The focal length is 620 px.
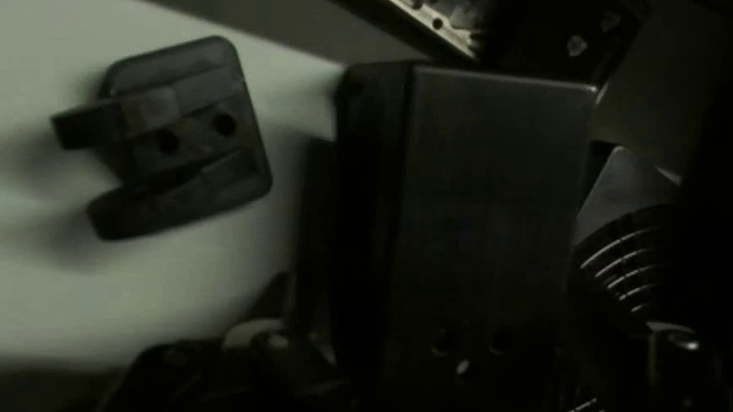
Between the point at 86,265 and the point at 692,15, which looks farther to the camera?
the point at 692,15

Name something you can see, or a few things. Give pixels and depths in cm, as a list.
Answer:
- larger black block (487, 203): 13.0 cm

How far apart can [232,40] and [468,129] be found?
0.06m

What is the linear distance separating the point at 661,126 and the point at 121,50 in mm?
168

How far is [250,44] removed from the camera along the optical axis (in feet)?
0.49

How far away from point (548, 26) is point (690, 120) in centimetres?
7.6

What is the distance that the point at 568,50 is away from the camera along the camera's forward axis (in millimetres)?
173

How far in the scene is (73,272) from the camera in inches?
5.67

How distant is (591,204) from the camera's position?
0.20 m

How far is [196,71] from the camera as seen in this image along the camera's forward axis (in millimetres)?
134

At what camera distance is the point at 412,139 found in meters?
0.12

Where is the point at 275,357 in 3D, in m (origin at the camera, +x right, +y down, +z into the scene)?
(-0.017, 0.028, 0.114)

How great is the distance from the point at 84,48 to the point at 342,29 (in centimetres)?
6.2

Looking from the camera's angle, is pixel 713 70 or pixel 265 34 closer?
pixel 265 34

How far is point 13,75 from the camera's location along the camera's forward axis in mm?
130

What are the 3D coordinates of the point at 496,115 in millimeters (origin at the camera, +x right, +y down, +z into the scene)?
(26, -18, 126)

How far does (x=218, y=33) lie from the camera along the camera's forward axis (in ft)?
0.48

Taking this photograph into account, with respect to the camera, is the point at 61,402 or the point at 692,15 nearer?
the point at 61,402
